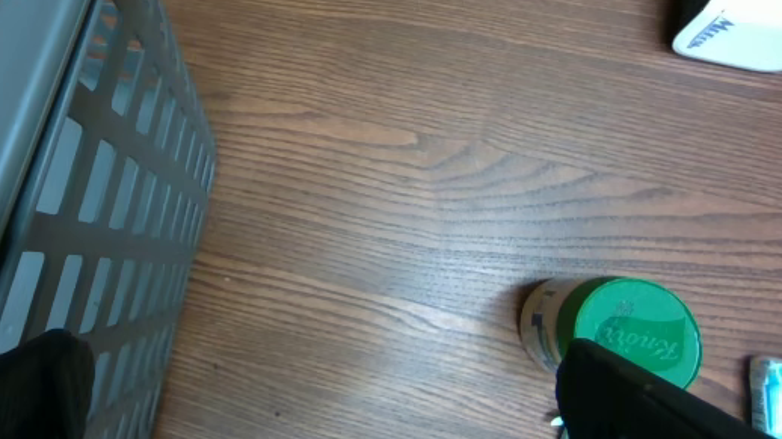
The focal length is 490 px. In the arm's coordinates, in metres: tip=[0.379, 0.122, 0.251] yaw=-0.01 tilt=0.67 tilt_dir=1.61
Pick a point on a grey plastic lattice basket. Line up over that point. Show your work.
Grey plastic lattice basket: pixel (26, 150)
Where the gripper would land: (328, 313)
Error right in the image ≈ -0.050 m
Error up in the image ≈ 0.036 m
Image right, in the arm's axes = (cos(yaw), sin(yaw)) = (cos(-0.01), sin(-0.01)) = (1.000, -0.010)
Image up, in the arm's axes = (-sin(yaw), cos(yaw)) = (0.010, 1.000)
Move = error right × image right + error up × image up = -0.050 × (1.000, -0.010) + 0.036 × (0.010, 1.000) = (-0.050, 0.036) m
Goal = tip + move = (0.379, 0.122) + (-0.050, 0.036) = (0.329, 0.158) m
Length of the move = √((-0.050)² + 0.036²) = 0.062 m
Lined up already (within 0.02 m)? 0.062 ≥ 0.02, so no
